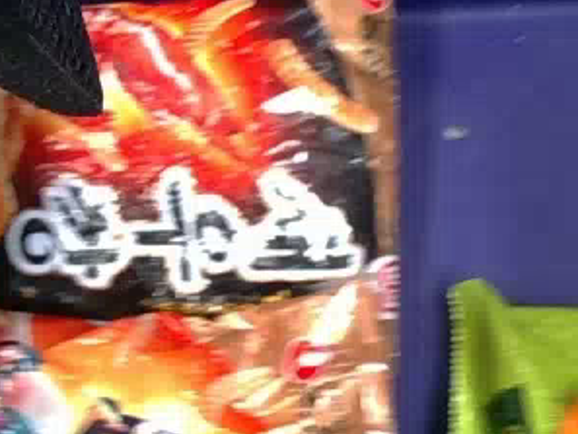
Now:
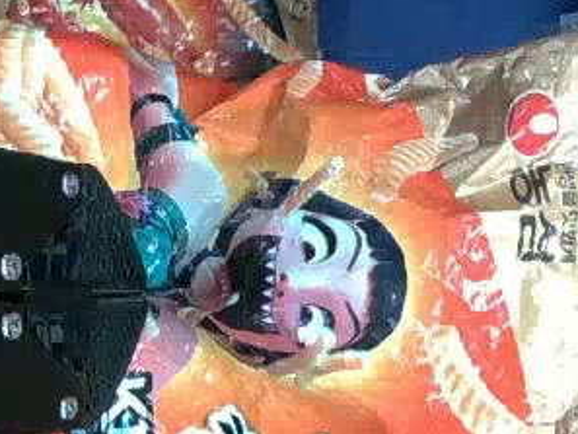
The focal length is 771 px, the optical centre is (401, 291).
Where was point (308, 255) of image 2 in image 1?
moved
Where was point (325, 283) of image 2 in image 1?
moved
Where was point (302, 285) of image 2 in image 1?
moved
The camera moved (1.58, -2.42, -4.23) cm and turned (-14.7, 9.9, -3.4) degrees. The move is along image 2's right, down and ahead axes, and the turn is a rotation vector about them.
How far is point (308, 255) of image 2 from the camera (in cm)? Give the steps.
In image 1: it moved, so can't triangulate
Depth: about 16.1 cm
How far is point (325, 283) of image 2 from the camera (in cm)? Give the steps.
In image 1: it moved, so can't triangulate
Depth: about 16.1 cm
